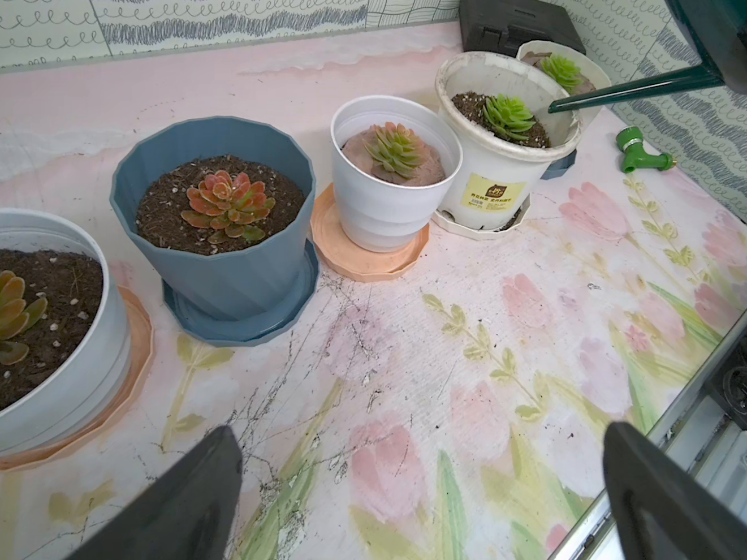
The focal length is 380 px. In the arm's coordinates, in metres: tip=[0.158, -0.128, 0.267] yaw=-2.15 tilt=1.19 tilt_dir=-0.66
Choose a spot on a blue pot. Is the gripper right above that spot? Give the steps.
Blue pot: pixel (238, 284)
Going straight down, the gripper lands at: (355, 533)
Offset right in the picture ≈ -0.108 m
Offset up in the picture ≈ 0.132 m
Picture right, in the arm's axes = (cos(yaw), sin(yaw)) = (cos(-2.15), sin(-2.15)) = (-0.547, -0.837)
Picture up, in the arm's axes = (-sin(yaw), cos(yaw)) = (0.837, -0.547)
Move = offset right × picture right + offset up × picture up = -0.108 × (-0.547, -0.837) + 0.132 × (0.837, -0.547) = (0.170, 0.018) m
New position = tip + move = (0.158, -0.128) + (0.170, 0.018) = (0.328, -0.110) m
Distance to move = √(0.170² + 0.018²) = 0.171 m
Lined up (within 0.02 m)? 0.171 ≥ 0.02, so no
